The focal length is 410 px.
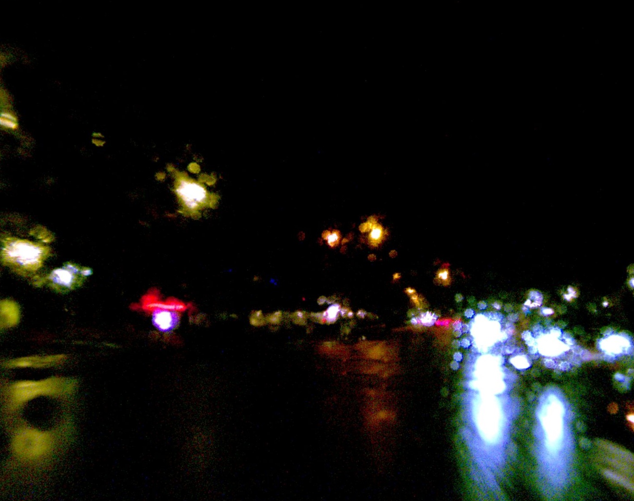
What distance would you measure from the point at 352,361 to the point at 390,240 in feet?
202

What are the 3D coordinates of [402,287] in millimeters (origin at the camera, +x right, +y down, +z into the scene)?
(15177, 6105, 66189)

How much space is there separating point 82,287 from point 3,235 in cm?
1050

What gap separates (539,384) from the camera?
751cm

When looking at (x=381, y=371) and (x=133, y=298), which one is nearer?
(x=381, y=371)

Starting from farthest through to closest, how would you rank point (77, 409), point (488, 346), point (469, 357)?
point (488, 346)
point (469, 357)
point (77, 409)

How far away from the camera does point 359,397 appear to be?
760cm

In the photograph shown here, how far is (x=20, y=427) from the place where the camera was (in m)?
7.09

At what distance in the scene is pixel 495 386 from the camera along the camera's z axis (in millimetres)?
7377

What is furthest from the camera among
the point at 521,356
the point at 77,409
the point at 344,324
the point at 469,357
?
the point at 344,324

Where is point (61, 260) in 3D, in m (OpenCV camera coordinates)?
(-32.30, 1.95, 61.55)

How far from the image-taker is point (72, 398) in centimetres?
924

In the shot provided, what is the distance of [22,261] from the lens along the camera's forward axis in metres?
59.2

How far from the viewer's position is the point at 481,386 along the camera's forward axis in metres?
7.46

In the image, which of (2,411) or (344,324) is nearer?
(2,411)

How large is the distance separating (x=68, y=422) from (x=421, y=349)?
13.2m

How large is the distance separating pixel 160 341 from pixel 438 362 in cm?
1992

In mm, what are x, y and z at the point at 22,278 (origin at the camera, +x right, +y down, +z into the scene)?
(-32257, 3815, 53583)

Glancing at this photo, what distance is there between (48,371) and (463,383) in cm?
1178

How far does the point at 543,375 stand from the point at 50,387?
1196 centimetres

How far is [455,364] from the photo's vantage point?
11.2 meters

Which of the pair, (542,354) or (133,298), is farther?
(133,298)

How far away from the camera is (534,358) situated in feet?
28.9
